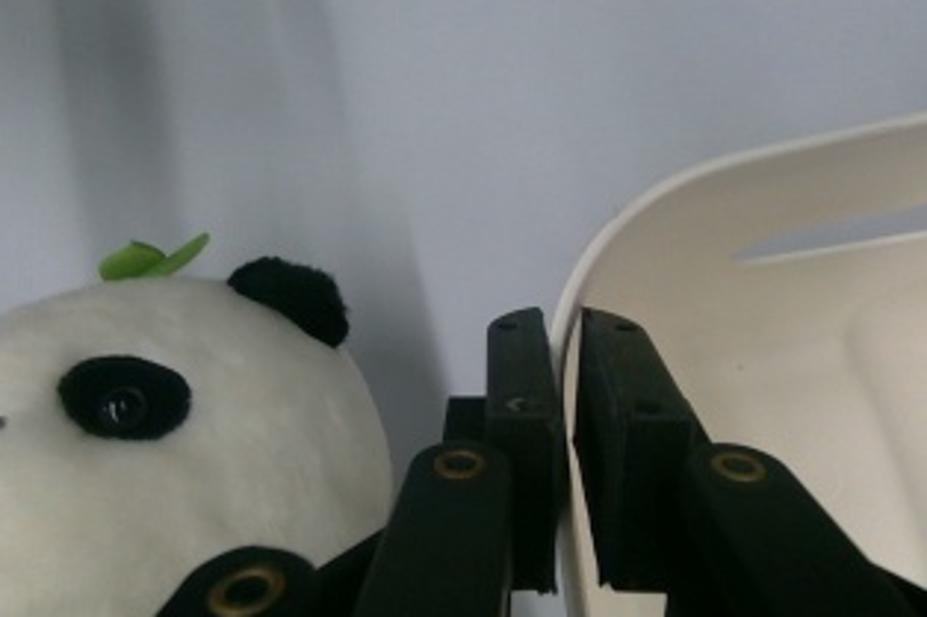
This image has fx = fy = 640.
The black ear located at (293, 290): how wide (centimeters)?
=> 1.6 cm
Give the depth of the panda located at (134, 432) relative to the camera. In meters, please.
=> 0.145 m
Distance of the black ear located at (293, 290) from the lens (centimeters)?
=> 18.6 cm
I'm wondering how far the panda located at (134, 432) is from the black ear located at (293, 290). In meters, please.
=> 0.058 m
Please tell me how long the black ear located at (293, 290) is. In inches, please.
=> 1.3 in
